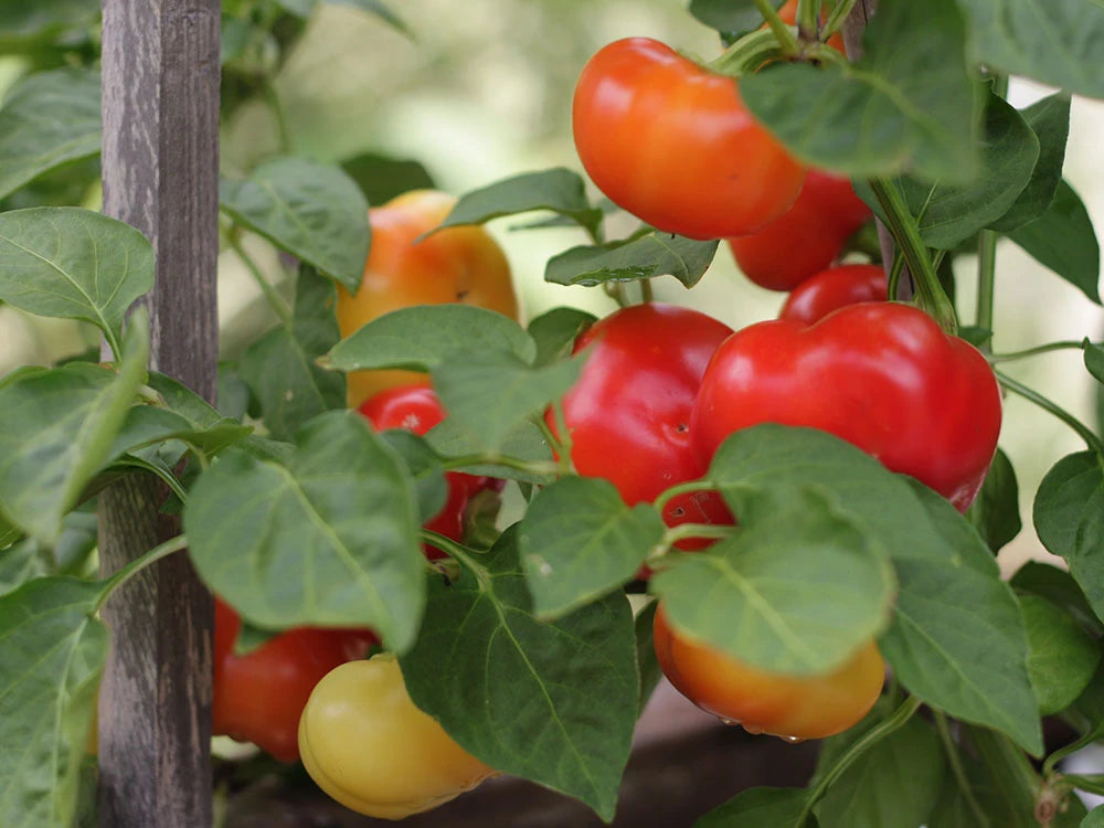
Q: Which one is less deep in the scene, the green stem at [915, 254] or the broad green leaf at [847, 484]?
A: broad green leaf
Q: Which one is less deep in the scene, point [383, 579] or the round paprika pepper at [862, 391]?
A: point [383, 579]
Q: Which one is less deep in the scene, the green leaf at [963, 634] or point [257, 680]?
A: green leaf at [963, 634]
Q: Which one is less deep in the scene, point [732, 138] or point [154, 641]?
A: point [732, 138]
